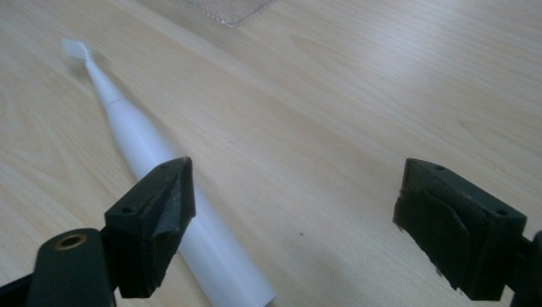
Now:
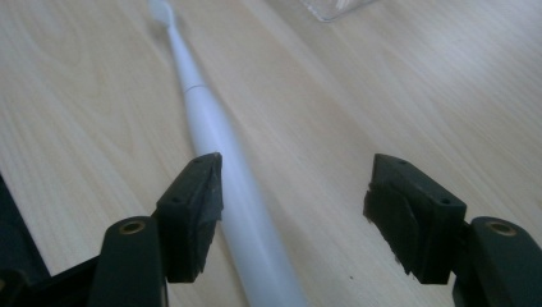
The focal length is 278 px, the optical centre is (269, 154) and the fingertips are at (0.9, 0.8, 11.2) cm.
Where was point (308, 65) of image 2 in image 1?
[225, 64]
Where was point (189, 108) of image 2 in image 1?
[114, 122]
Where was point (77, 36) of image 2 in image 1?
[1, 92]
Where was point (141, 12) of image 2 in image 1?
[60, 57]
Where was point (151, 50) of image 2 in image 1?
[75, 87]
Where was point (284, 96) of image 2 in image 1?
[207, 94]
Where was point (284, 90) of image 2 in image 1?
[206, 89]
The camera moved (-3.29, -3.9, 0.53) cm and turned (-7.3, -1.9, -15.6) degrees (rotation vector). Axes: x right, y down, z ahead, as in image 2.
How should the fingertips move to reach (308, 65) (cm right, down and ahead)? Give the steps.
Same point in image 1: (225, 64)
Lens distortion: small
Without the rotation = (225, 64) rotated by (7.3, 1.9, 15.6) degrees = (264, 16)
Parallax in y = 16 − 65 = -49 px
Pixels from centre = 16 − 154 = -138 px
Depth = (focal length × move down − pixels from centre × move ahead) / parallax = (278 × (-3.9) − (-138) × 0.53) / (-49) = (-1084.2 − (-73.14)) / (-49) = -1011.06 / (-49) = 20.6 cm
Right of the camera = (x − centre x) × depth / focal length = (308 − 269) × 20.6 / 278 = 2.9 cm
Down from the camera = (y − centre y) × depth / focal length = (65 − 154) × 20.6 / 278 = -6.6 cm
From the fingertips = (right, down, depth) − fingertips = (2.9, -6.6, 20.6) − (0.9, 0.8, 11.2) = (2.0, -7.4, 9.4) cm
If I closed now, would that point be between the fingertips? no
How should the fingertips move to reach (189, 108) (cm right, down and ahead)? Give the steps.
Same point in image 1: (114, 122)
Lens distortion: small
Without the rotation = (114, 122) rotated by (7.3, 1.9, 15.6) degrees = (140, 46)
Parallax in y = 46 − 108 = -62 px
Pixels from centre = 46 − 154 = -108 px
Depth = (focal length × move down − pixels from centre × move ahead) / parallax = (278 × (-3.9) − (-108) × 0.53) / (-62) = (-1084.2 − (-57.24)) / (-62) = -1026.96 / (-62) = 16.6 cm
Right of the camera = (x − centre x) × depth / focal length = (189 − 269) × 16.6 / 278 = -4.8 cm
Down from the camera = (y − centre y) × depth / focal length = (108 − 154) × 16.6 / 278 = -2.7 cm
From the fingertips = (right, down, depth) − fingertips = (-4.8, -2.7, 16.6) − (0.9, 0.8, 11.2) = (-5.7, -3.5, 5.4) cm
If I closed now, would that point be between the fingertips? no
